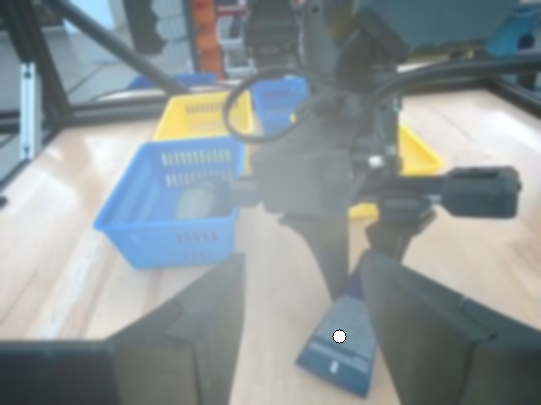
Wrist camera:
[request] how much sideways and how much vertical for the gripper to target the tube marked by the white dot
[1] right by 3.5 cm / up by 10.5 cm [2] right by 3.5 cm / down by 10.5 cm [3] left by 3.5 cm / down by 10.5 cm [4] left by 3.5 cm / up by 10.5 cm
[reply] 2
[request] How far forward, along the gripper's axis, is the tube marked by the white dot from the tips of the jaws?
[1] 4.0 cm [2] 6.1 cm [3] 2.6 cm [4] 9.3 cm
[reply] 4
